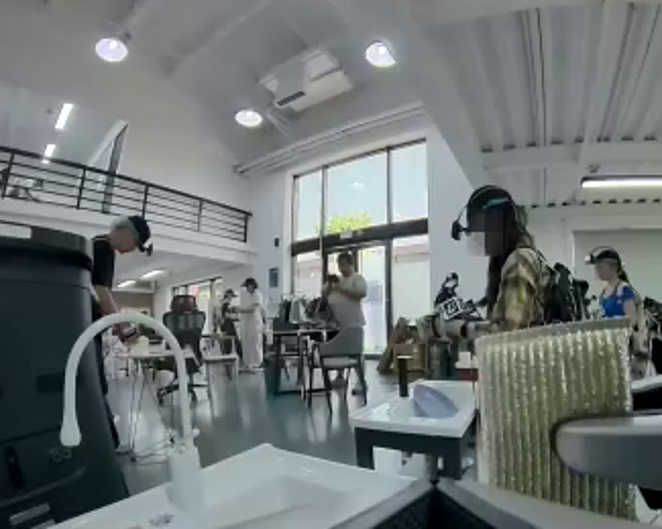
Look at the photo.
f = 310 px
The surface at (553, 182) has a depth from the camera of 3.3m.
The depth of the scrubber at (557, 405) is 0.1m.
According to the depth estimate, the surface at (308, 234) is 7.0m from the camera.
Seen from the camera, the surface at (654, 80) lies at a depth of 1.4m.
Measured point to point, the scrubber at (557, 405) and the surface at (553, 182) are 4.3m apart.
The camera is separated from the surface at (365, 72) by 4.9m.
